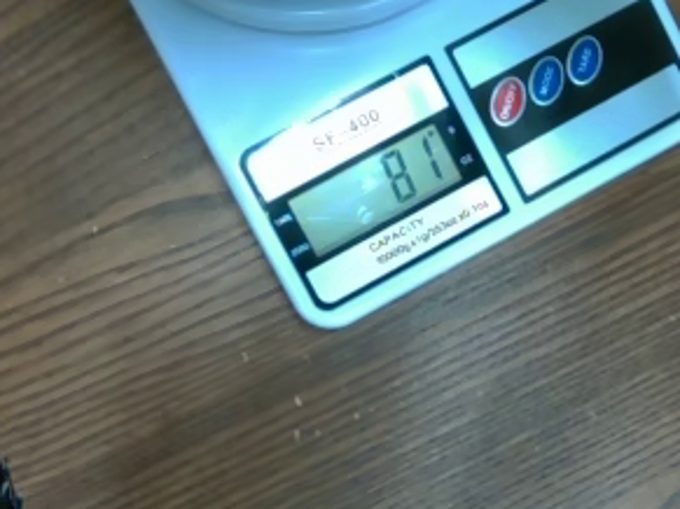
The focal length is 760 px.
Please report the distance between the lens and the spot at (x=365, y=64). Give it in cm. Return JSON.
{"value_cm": 23.3}
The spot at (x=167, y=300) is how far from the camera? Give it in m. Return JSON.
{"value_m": 0.253}
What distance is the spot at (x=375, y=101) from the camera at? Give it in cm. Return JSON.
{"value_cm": 23.4}
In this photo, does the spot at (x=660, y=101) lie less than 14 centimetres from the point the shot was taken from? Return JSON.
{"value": false}
